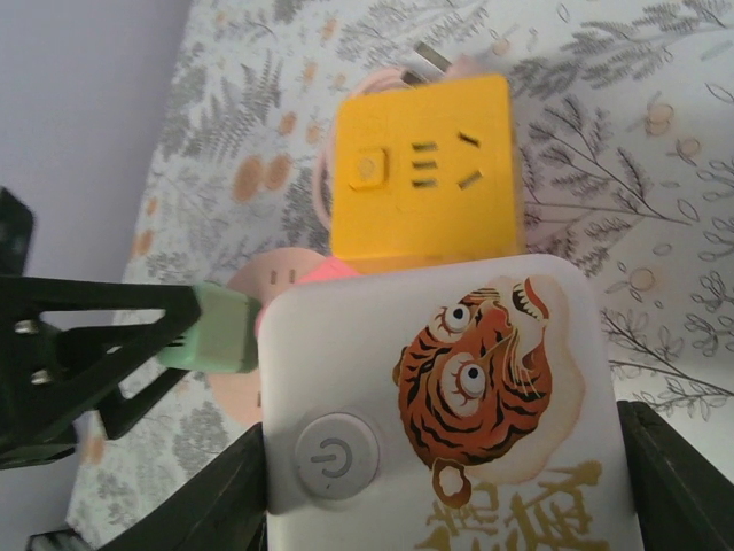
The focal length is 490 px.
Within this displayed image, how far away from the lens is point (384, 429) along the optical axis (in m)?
0.075

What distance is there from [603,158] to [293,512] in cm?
19.3

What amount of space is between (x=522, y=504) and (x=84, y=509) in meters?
0.537

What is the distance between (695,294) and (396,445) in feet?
0.496

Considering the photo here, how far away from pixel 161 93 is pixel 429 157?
0.569m

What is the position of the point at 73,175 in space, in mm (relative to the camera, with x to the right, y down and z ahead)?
(-313, -108, 556)

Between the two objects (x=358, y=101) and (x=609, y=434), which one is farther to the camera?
(x=358, y=101)

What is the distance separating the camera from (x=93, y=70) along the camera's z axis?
56.9 cm

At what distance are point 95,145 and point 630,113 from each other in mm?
558

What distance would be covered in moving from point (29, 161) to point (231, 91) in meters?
0.232

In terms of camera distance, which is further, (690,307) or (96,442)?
(96,442)

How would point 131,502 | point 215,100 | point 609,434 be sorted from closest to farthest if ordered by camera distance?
1. point 609,434
2. point 131,502
3. point 215,100

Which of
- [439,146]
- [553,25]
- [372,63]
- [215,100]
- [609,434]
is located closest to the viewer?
[609,434]

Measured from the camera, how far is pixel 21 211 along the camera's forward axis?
272 millimetres

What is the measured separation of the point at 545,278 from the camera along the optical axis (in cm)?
7.6

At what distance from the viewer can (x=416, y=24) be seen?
31.0 centimetres

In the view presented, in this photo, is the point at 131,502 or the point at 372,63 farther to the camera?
the point at 131,502

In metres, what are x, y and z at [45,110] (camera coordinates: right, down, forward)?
(-0.331, -0.170, 0.538)

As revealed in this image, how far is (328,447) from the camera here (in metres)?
0.076

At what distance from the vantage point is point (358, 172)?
0.530 feet

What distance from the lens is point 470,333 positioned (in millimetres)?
76

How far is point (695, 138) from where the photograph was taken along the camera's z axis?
7.13 inches

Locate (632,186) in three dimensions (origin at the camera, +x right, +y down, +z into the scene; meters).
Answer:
(0.110, -0.037, 0.194)
